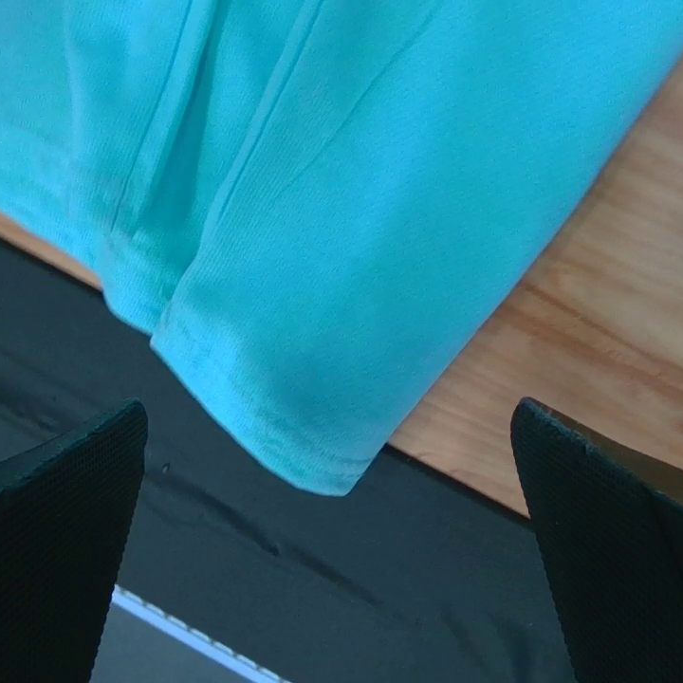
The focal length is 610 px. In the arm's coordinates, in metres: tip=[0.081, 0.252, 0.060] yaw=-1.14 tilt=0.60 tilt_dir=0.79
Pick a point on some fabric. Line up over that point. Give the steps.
Fabric: pixel (307, 164)
Going straight down, the gripper lands at: (364, 359)
Gap right in the picture ≈ -0.017 m
Gap up in the picture ≈ 0.056 m
Picture right, in the arm's axes = (cos(yaw), sin(yaw)) = (cos(-1.14), sin(-1.14)) = (0.418, -0.909)
Picture up, in the arm's axes = (-sin(yaw), cos(yaw)) = (0.909, 0.418)
Move = gap right × picture right + gap up × picture up = -0.017 × (0.418, -0.909) + 0.056 × (0.909, 0.418) = (0.044, 0.039) m
Target = tip + move = (0.081, 0.252) + (0.044, 0.039) = (0.125, 0.291) m
Distance to move = √(0.044² + 0.039²) = 0.059 m
Lined up before the move (within 0.02 m)? 0.059 ≥ 0.02, so no
